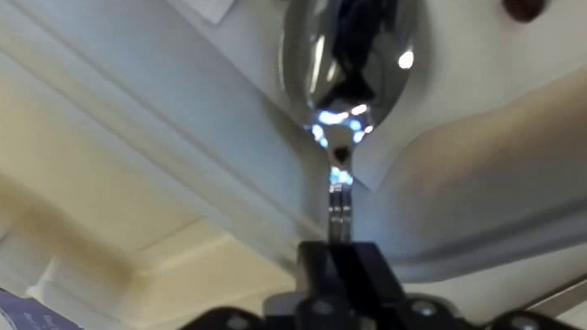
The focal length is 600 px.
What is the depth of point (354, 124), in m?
0.171
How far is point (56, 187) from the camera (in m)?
0.281
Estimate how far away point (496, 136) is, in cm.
17.9
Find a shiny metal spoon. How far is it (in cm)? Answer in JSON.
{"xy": [348, 58], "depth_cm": 15.9}
